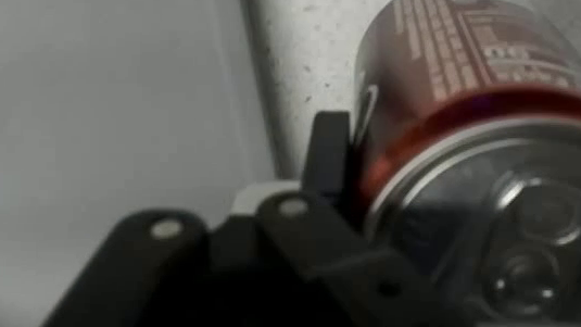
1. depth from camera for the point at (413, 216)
131 mm.
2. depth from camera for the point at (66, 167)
303 mm.
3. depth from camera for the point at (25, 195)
310 mm.
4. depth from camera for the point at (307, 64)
278 mm.
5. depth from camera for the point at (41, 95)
289 mm.
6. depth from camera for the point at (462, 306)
137 mm.
